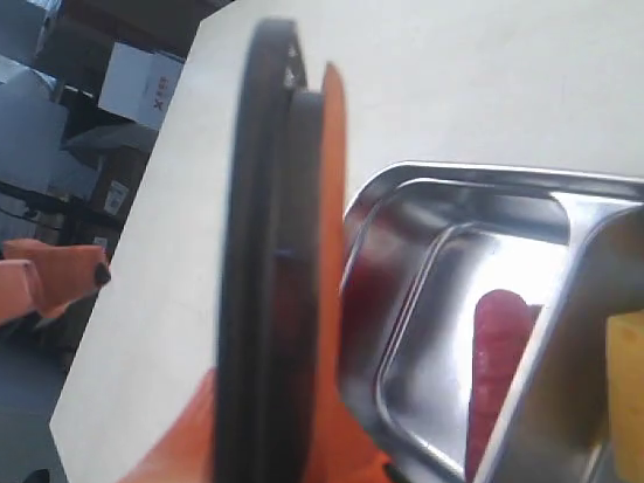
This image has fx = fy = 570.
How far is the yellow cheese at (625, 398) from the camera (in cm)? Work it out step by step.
Physical size ≈ 6.4 cm
Edge pixels: (625, 315), (625, 481)
Size in pixels = 481 - 315 = 166 px
Distance = focal length · physical size / size in pixels = 570 · 6.4 / 166 = 22.0 cm
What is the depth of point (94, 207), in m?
2.069
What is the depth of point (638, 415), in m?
0.211
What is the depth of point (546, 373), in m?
0.225
